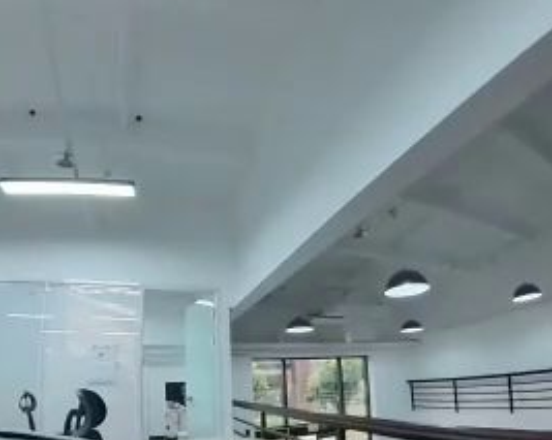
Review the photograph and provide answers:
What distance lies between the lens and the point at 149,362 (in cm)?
515.5

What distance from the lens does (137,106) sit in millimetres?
2914

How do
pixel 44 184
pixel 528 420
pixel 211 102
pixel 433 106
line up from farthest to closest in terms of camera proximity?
pixel 528 420, pixel 211 102, pixel 44 184, pixel 433 106

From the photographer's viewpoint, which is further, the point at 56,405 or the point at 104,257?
the point at 104,257

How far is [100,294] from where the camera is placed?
10.520 feet

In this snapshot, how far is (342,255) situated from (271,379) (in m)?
3.15

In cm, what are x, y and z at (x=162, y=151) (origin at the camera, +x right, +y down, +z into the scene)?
(-122.6, -78.9, 342.2)

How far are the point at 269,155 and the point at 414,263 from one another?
425.5cm

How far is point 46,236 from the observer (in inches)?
127.39

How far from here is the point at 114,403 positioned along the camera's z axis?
2678 millimetres

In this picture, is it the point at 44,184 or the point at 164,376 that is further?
the point at 164,376

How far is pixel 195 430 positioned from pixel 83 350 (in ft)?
6.15

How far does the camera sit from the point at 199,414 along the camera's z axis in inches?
136.40

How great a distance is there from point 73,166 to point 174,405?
4.48 meters

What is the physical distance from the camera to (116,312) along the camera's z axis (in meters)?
3.18

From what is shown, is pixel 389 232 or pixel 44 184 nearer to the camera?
pixel 44 184

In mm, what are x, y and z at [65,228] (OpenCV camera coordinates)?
(-2513, -29, 3360)

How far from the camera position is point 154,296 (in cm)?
370.5

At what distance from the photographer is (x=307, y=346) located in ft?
20.89

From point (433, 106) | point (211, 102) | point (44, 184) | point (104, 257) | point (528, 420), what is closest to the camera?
point (433, 106)

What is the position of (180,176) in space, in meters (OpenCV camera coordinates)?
(-1.128, -0.551, 3.771)

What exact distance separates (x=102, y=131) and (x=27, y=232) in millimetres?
1543

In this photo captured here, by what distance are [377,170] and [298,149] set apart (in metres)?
1.03
